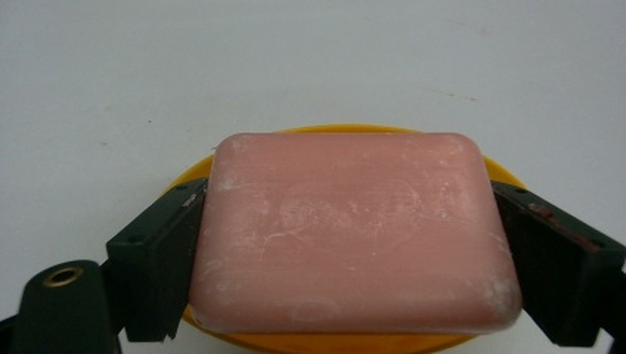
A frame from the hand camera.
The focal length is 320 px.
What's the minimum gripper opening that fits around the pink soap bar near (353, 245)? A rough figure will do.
~5 cm

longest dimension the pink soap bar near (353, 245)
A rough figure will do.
~7 cm

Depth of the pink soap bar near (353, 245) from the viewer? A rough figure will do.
~7 cm

